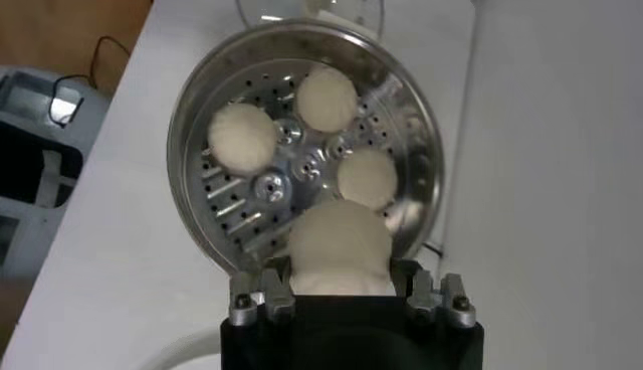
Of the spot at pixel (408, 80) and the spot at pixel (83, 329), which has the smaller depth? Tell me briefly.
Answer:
Should be the spot at pixel (408, 80).
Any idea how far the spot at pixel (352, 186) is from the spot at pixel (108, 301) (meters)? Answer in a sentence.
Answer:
I get 0.373 m.
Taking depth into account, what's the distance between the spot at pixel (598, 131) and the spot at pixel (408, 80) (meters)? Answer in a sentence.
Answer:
My estimate is 0.237 m.
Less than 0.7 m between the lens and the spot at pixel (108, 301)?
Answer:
yes
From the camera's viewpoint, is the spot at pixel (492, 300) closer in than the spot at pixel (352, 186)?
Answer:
no
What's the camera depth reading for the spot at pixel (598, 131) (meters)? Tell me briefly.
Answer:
Depth: 0.390 m.
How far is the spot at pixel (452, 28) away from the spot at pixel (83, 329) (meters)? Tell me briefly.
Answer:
About 0.828 m, straight-line.
